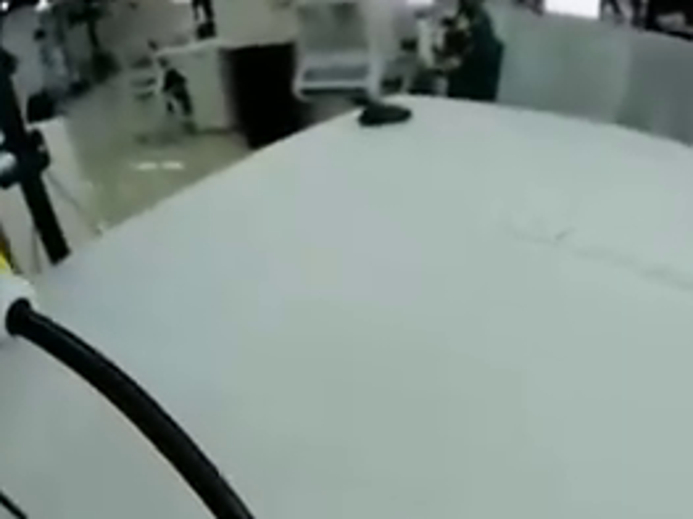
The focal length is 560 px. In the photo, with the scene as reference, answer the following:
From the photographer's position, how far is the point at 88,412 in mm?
370

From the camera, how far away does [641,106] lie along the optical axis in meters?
1.02

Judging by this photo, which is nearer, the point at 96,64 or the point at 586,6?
the point at 586,6

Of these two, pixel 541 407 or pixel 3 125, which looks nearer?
pixel 541 407

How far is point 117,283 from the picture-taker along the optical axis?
0.55m

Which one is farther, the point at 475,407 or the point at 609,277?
the point at 609,277

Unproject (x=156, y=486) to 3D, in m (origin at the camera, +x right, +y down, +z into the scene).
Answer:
(-0.115, 0.131, 0.300)

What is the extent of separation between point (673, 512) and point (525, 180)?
1.711 ft

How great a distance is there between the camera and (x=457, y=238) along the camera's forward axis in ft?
1.83

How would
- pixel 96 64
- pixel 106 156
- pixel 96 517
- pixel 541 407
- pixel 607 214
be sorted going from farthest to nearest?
pixel 96 64 → pixel 106 156 → pixel 607 214 → pixel 541 407 → pixel 96 517

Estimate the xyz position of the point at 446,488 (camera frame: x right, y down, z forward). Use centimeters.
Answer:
(5.6, 12.4, 28.4)

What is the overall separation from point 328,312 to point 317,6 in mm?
2716

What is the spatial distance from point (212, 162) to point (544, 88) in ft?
8.96

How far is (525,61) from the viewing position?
3.657 feet

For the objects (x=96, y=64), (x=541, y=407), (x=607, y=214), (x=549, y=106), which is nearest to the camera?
(x=541, y=407)

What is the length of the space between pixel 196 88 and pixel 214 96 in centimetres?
21.5

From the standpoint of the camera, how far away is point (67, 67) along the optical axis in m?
5.20

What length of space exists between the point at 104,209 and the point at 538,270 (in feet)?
9.99

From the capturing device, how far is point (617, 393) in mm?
342

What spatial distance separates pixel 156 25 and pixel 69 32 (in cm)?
100.9

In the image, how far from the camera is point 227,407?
0.36 meters

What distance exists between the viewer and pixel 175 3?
5060 mm

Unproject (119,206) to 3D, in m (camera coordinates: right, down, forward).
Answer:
(-1.290, -0.365, 3.068)
